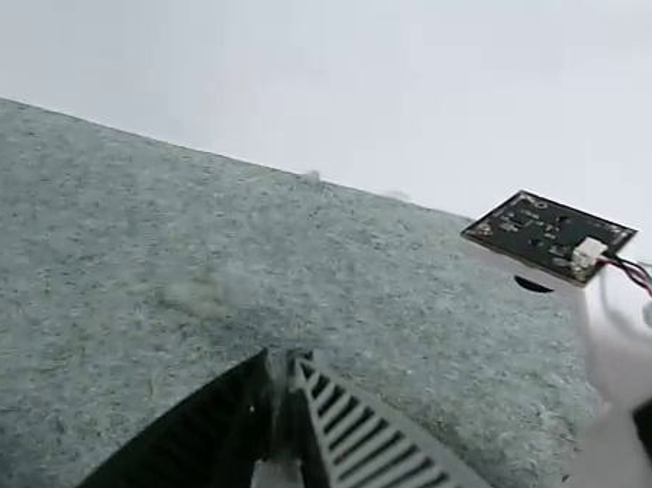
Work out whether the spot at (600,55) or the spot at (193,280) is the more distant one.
The spot at (600,55), it's more distant.

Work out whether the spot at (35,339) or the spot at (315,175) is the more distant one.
The spot at (315,175), it's more distant.

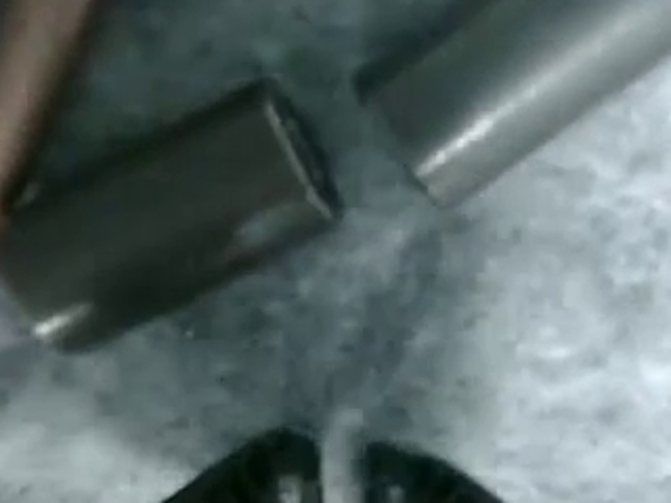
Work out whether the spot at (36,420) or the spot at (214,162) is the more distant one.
The spot at (36,420), it's more distant.

